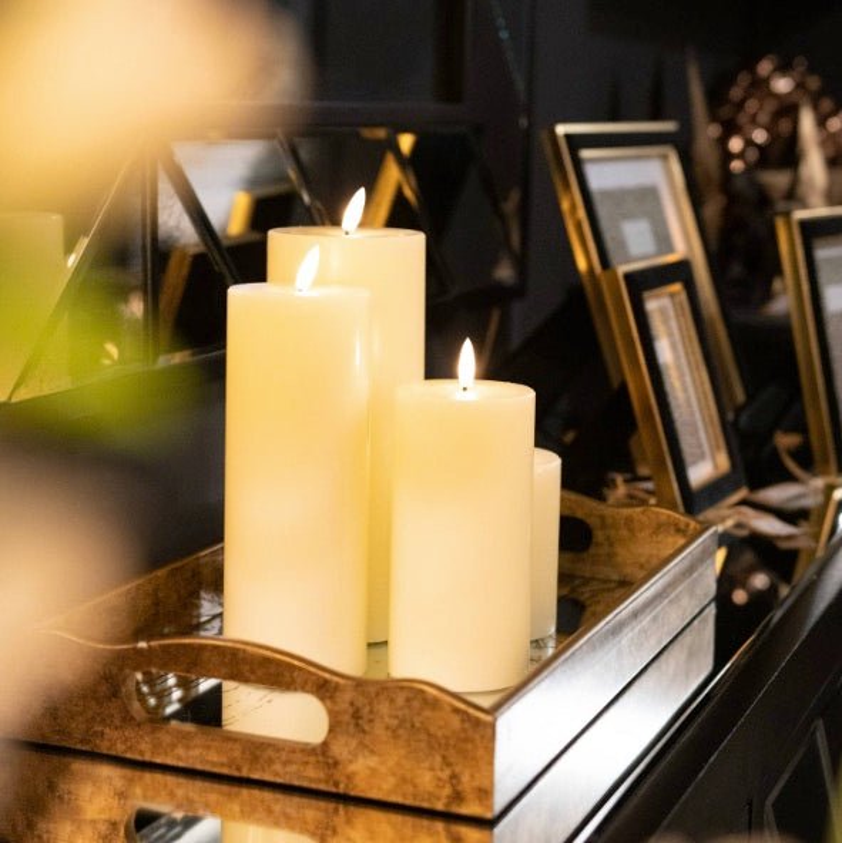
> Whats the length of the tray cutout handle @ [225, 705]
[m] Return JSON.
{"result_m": 0.11}
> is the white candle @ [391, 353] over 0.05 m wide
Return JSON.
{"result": true}
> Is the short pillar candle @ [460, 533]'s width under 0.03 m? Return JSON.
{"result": false}
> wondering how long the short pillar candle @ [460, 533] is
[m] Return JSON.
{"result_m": 0.16}
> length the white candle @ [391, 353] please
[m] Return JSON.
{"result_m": 0.22}
